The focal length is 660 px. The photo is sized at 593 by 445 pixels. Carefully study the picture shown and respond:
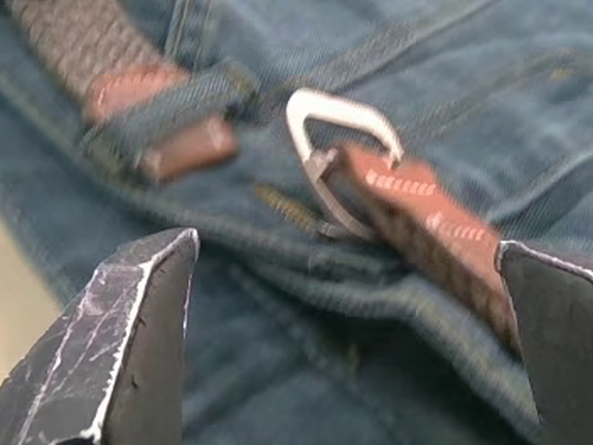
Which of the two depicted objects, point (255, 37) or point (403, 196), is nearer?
point (403, 196)

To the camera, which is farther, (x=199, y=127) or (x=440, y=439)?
(x=199, y=127)

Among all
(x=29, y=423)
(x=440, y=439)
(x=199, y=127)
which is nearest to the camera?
(x=29, y=423)

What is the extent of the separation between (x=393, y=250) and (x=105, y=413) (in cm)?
10.2

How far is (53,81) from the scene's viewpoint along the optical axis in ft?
0.591

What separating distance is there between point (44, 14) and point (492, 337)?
0.147m

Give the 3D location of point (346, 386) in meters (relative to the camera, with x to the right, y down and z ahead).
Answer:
(0.011, 0.035, 0.144)

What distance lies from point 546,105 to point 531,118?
0.011 meters

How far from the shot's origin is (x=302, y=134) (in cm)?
16.8

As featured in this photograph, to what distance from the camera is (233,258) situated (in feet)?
0.526

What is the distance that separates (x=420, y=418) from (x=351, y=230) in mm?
45

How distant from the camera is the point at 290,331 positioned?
0.493 ft

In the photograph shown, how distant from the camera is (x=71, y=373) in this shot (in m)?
0.067

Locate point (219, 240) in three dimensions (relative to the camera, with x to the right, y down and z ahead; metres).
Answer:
(-0.018, 0.004, 0.160)

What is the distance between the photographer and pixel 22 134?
0.172 metres

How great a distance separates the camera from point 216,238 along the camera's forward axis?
16.0 cm

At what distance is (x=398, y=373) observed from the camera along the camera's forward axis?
0.479 feet

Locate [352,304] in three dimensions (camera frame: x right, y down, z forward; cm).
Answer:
(1.2, 1.8, 14.9)

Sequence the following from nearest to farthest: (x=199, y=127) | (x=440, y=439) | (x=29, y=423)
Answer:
(x=29, y=423), (x=440, y=439), (x=199, y=127)

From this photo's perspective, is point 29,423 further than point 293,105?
No

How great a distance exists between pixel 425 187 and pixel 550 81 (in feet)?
0.315

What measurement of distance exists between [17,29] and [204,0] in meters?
0.059

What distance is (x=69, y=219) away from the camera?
0.523ft
